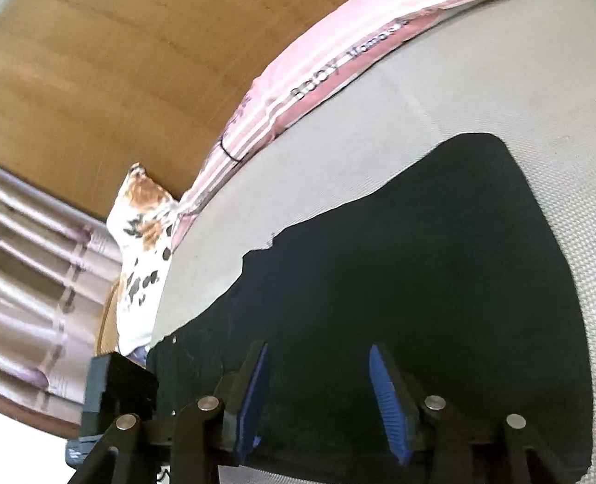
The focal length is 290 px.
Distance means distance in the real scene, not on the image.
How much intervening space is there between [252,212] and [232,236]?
0.180 ft

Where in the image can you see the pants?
(413, 285)

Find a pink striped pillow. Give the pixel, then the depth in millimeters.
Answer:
(320, 73), 382 millimeters

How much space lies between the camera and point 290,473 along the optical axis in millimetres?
162

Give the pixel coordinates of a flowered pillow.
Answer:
[144, 248]

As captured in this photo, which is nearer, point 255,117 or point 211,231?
point 255,117

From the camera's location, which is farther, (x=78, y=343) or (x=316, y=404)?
(x=78, y=343)

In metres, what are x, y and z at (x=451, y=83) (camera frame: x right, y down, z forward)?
(0.151, -0.169, 0.230)

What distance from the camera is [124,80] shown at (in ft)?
1.831

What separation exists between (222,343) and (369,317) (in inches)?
8.10

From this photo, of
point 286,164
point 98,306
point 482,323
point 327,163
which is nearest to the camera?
point 482,323

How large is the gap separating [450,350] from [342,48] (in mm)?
405

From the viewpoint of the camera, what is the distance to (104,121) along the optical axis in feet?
2.175

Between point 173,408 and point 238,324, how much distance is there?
20.1 cm

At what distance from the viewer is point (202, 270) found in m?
0.508

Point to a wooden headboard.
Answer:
[89, 77]

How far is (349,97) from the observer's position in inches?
14.64

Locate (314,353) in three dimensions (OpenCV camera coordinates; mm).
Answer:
(12, 81, 199)

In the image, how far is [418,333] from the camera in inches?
5.89

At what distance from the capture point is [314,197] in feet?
1.043

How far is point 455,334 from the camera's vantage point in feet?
0.434
